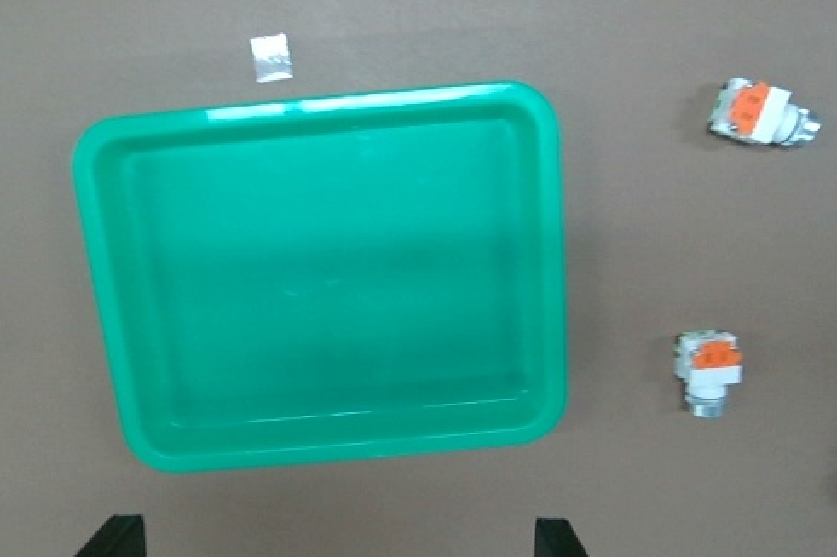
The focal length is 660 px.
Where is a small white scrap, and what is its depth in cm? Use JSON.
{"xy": [271, 60], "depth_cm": 46.5}
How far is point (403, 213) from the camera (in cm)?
49.1
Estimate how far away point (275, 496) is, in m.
0.552
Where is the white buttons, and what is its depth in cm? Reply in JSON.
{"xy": [710, 372], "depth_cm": 50.2}
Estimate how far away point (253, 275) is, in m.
0.501
